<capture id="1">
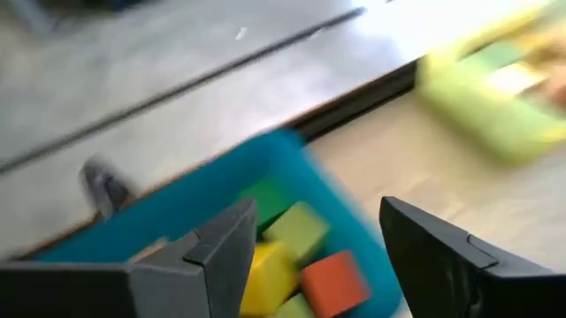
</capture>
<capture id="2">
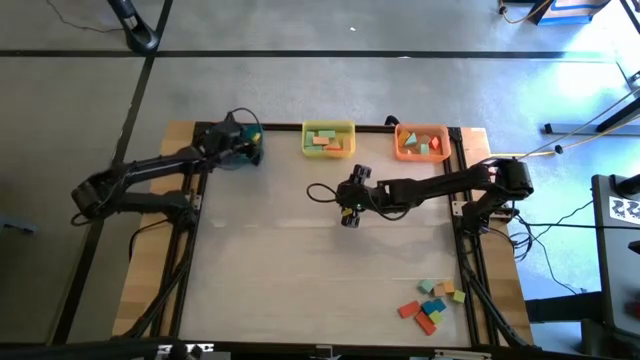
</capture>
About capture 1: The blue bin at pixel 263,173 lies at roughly 0.2 m from the camera.
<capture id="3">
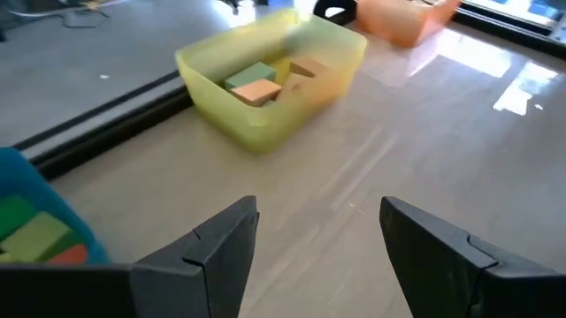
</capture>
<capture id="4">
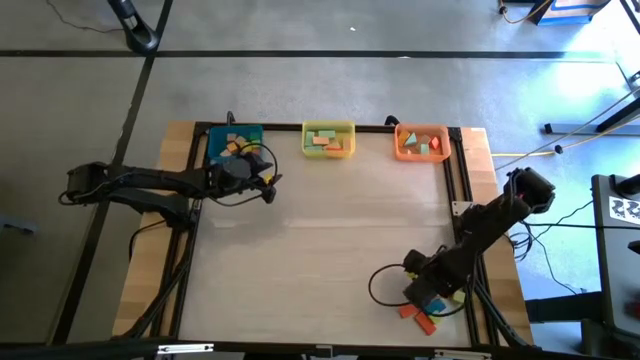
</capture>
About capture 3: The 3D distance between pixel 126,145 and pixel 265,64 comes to 0.2 m.
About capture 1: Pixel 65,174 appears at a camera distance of 1.3 m.
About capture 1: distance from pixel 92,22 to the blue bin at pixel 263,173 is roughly 2.6 m
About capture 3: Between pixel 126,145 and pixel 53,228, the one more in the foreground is pixel 53,228.
